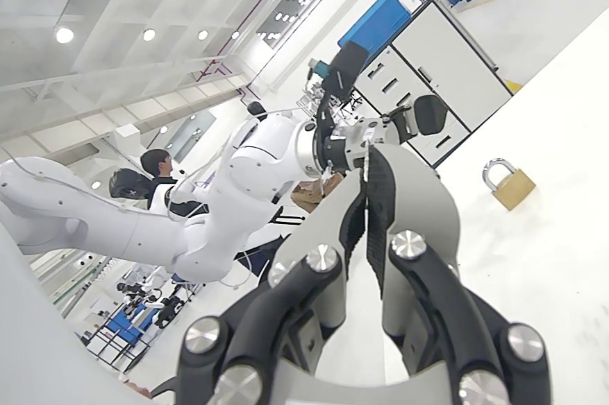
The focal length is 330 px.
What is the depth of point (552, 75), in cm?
54.8
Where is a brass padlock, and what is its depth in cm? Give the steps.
Position in the image: (514, 187)
Opposite edges: (493, 194), (517, 169)
Size in pixels = √((517 - 493)² + (194 - 169)²) = 35 px
Actual size ≈ 4.1 cm
Distance from the camera = focal length · actual size / size in pixels = 330 · 4.1 / 35 = 38.7 cm
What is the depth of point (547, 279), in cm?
29.6
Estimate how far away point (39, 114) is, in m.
3.95
